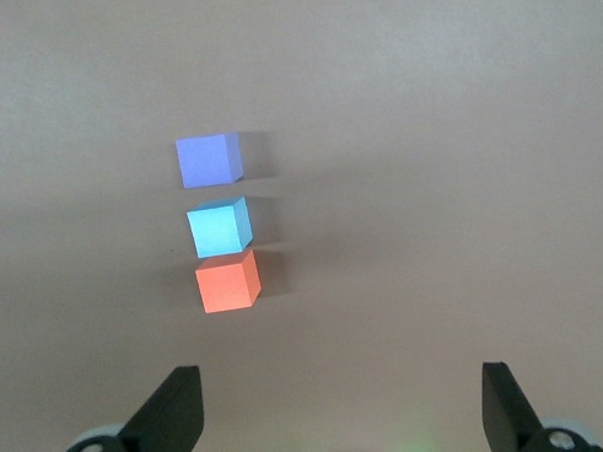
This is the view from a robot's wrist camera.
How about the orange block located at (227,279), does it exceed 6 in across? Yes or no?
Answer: No
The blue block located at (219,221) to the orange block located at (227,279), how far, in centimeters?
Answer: About 7.8 cm
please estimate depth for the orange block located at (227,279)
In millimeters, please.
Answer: About 613 mm
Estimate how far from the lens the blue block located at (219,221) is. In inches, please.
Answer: About 23.4 in
